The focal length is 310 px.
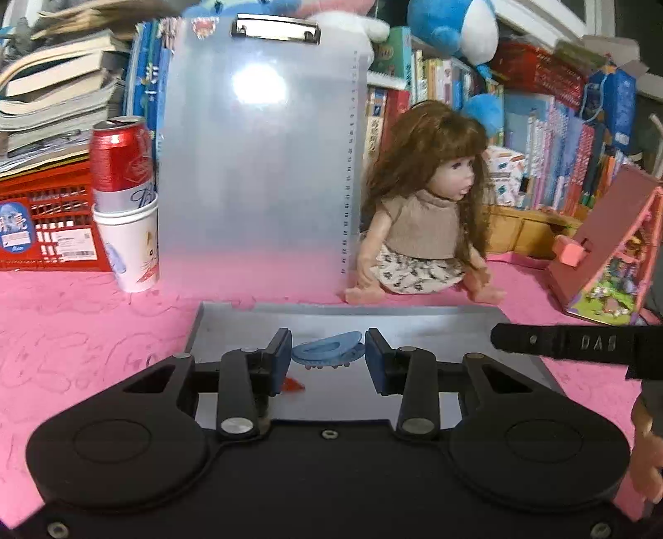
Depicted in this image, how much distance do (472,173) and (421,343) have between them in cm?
20.3

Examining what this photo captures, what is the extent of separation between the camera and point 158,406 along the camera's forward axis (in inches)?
2.37

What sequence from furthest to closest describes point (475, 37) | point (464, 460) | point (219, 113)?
point (475, 37), point (219, 113), point (464, 460)

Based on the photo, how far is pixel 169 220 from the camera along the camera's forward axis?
29.5 centimetres

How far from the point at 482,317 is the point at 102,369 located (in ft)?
1.220

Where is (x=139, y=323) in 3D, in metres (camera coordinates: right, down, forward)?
(-0.186, 0.061, 0.256)

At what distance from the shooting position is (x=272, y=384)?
0.099 m

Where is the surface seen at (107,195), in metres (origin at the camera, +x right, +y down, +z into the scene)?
(-0.207, -0.061, 0.229)

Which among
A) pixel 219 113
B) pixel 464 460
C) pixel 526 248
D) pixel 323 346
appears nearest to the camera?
pixel 464 460

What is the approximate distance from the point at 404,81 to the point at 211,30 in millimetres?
247

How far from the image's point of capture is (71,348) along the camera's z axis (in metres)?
0.203

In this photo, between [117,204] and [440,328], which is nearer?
[117,204]

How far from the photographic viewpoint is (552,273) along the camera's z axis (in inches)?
16.36

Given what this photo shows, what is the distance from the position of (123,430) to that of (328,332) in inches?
8.81

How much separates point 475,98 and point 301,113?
0.281 meters

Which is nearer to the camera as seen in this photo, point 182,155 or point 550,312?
point 182,155

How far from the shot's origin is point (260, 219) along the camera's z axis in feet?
1.054

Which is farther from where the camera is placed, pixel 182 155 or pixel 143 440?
pixel 182 155

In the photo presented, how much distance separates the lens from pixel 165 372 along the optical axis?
82mm

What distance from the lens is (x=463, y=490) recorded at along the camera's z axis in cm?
3.9

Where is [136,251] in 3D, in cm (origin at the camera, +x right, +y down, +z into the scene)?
(-19.9, -1.0, 27.4)

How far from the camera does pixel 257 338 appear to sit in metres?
0.256

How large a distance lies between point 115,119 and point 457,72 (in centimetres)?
47.9
